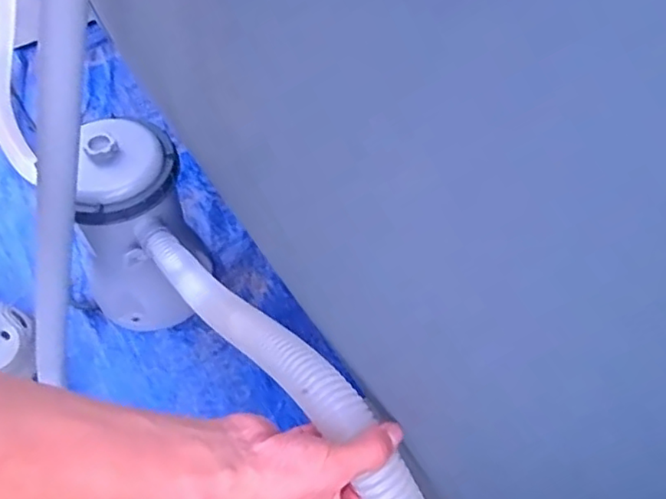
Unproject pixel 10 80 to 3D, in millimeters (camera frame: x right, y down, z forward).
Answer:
(-567, -297, 1075)

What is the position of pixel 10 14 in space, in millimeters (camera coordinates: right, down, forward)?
(-566, -412, 1074)

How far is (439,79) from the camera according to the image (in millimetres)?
531

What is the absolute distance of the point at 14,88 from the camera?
42.78 inches

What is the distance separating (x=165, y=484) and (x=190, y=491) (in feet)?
0.05

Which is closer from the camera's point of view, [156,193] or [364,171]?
[364,171]

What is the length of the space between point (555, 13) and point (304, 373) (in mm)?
307

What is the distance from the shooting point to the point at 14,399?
280 mm

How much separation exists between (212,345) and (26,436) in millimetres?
545

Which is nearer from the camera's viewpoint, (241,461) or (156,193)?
(241,461)

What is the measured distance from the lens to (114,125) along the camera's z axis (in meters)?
0.67

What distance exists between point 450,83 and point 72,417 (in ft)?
1.30

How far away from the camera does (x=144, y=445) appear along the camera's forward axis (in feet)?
1.01

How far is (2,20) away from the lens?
106.0 cm

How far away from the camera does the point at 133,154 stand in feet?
2.20

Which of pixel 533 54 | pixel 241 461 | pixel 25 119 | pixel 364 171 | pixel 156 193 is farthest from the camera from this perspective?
pixel 25 119

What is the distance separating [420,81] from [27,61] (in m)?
0.90

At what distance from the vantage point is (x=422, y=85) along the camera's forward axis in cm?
54.2

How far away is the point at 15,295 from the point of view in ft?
2.77

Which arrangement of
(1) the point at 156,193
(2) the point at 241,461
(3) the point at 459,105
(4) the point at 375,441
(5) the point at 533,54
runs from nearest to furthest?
(2) the point at 241,461 < (4) the point at 375,441 < (5) the point at 533,54 < (3) the point at 459,105 < (1) the point at 156,193

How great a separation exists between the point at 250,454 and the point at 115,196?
1.298 ft

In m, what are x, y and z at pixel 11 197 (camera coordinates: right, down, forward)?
(-0.500, -0.080, 0.946)

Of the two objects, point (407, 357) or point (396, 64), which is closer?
point (396, 64)
